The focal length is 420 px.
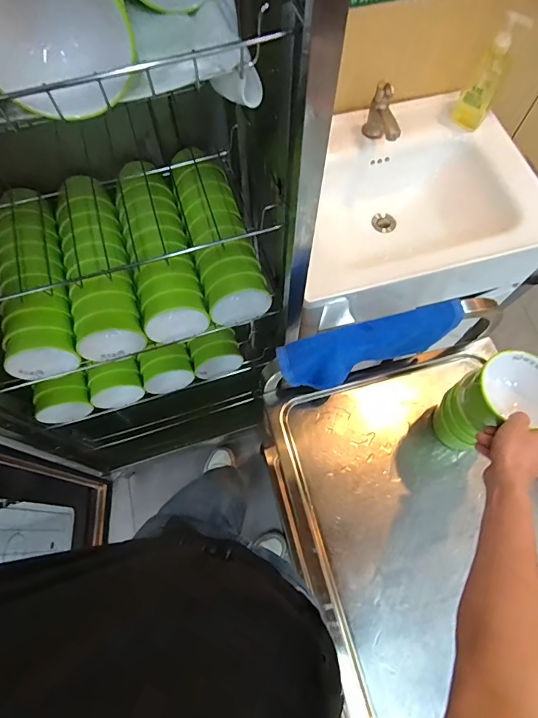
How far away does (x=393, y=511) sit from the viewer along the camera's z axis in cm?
67.9

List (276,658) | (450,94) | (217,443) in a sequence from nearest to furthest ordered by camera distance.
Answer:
(276,658) → (450,94) → (217,443)

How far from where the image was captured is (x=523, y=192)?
876mm

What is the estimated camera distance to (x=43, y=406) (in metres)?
0.829

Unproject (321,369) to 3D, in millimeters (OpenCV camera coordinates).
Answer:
(84, 17, 662)

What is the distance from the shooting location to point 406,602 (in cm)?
62.6

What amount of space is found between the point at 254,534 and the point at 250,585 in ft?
2.894

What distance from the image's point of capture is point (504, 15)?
0.810m

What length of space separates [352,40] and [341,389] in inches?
26.86

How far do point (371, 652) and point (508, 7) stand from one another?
3.795ft

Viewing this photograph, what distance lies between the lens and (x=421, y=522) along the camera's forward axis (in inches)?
26.39

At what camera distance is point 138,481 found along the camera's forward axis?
1.323 meters

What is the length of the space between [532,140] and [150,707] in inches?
78.25

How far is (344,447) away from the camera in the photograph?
71.7cm

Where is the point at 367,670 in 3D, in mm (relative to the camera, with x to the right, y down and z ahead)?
(140, 444, 594)

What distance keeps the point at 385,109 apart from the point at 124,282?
2.079 ft

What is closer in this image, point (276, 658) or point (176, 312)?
point (276, 658)

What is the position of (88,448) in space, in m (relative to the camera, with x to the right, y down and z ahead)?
(-0.468, 0.232, 1.079)

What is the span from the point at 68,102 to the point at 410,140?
2.665 ft

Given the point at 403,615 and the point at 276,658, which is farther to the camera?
the point at 403,615

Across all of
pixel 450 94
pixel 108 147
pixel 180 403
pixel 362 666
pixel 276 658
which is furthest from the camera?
pixel 180 403

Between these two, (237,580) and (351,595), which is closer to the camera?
(237,580)

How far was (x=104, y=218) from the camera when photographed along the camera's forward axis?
28.71 inches
